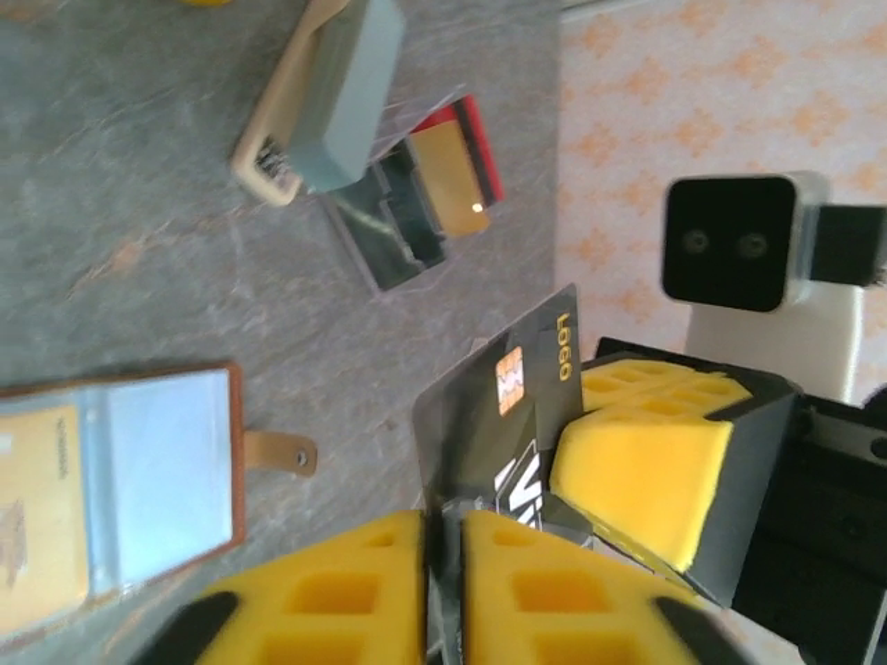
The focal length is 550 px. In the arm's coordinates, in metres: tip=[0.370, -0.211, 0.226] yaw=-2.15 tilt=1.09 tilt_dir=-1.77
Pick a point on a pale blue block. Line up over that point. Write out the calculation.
Pale blue block: at (345, 76)
Where the gripper would land: left of the picture
Offset right in the picture ≈ 0.153 m
Offset up in the picture ≈ 0.146 m
Picture right, in the arm's axes = (cos(yaw), sin(yaw)) = (cos(-2.15), sin(-2.15)) = (-0.547, -0.837)
Picture up, in the arm's axes = (-sin(yaw), cos(yaw)) = (0.837, -0.547)
Move = offset right × picture right + offset up × picture up = 0.153 × (-0.547, -0.837) + 0.146 × (0.837, -0.547) = (0.039, -0.208) m
Goal = tip + move = (0.370, -0.211) + (0.039, -0.208) = (0.409, -0.419) m
Length of the move = √(0.039² + (-0.208)²) = 0.212 m
Lined up to begin with (within 0.02 m)? 0.212 ≥ 0.02, so no
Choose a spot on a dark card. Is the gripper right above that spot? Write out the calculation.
Dark card: at (505, 402)
Where the gripper would land: left of the picture
Offset right in the picture ≈ 0.011 m
Offset up in the picture ≈ 0.022 m
Picture right, in the arm's axes = (cos(yaw), sin(yaw)) = (cos(-2.15), sin(-2.15)) = (-0.547, -0.837)
Picture up, in the arm's axes = (-sin(yaw), cos(yaw)) = (0.837, -0.547)
Move = offset right × picture right + offset up × picture up = 0.011 × (-0.547, -0.837) + 0.022 × (0.837, -0.547) = (0.012, -0.021) m
Goal = tip + move = (0.370, -0.211) + (0.012, -0.021) = (0.382, -0.232) m
Length of the move = √(0.012² + (-0.021)²) = 0.024 m
Lined up (within 0.02 m)? 0.024 ≥ 0.02, so no
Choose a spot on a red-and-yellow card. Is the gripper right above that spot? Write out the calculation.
Red-and-yellow card: at (456, 164)
Where the gripper would land: left of the picture
Offset right in the picture ≈ 0.267 m
Offset up in the picture ≈ 0.118 m
Picture right, in the arm's axes = (cos(yaw), sin(yaw)) = (cos(-2.15), sin(-2.15)) = (-0.547, -0.837)
Picture up, in the arm's axes = (-sin(yaw), cos(yaw)) = (0.837, -0.547)
Move = offset right × picture right + offset up × picture up = 0.267 × (-0.547, -0.837) + 0.118 × (0.837, -0.547) = (-0.047, -0.288) m
Goal = tip + move = (0.370, -0.211) + (-0.047, -0.288) = (0.323, -0.499) m
Length of the move = √((-0.047)² + (-0.288)²) = 0.292 m
Lined up (within 0.02 m)? 0.292 ≥ 0.02, so no
